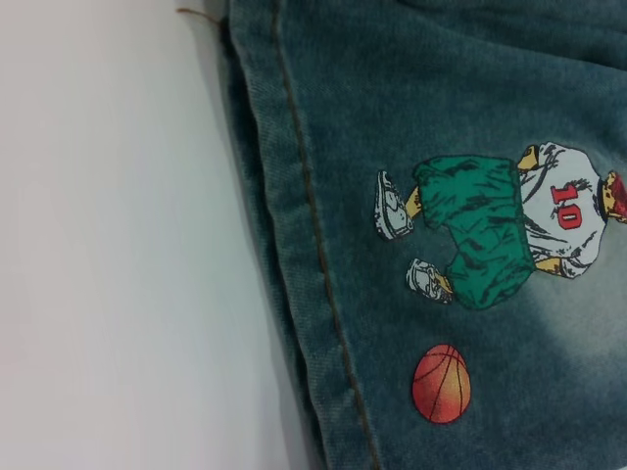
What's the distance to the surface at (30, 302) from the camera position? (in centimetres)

14.4 centimetres

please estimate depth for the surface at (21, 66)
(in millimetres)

149 millimetres

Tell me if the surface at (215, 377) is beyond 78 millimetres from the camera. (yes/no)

Yes

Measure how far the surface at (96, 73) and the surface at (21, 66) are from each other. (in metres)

0.018 metres

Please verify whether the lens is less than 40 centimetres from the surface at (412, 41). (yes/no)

Yes

